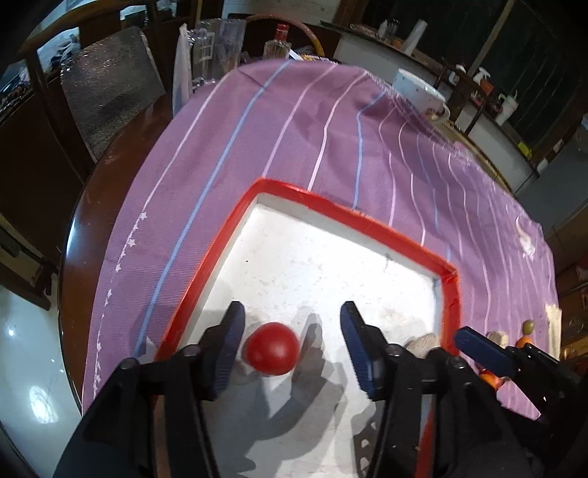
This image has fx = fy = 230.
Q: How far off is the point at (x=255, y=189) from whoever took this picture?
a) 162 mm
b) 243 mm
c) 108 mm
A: a
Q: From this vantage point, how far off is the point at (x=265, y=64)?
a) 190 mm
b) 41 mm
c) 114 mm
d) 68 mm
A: a
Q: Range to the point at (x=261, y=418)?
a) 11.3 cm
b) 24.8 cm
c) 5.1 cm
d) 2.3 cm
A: a
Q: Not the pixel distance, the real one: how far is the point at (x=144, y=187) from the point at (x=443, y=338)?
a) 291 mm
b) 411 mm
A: a
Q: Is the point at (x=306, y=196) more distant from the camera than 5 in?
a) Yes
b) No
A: a
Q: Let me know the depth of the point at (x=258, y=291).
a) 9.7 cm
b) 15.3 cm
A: b
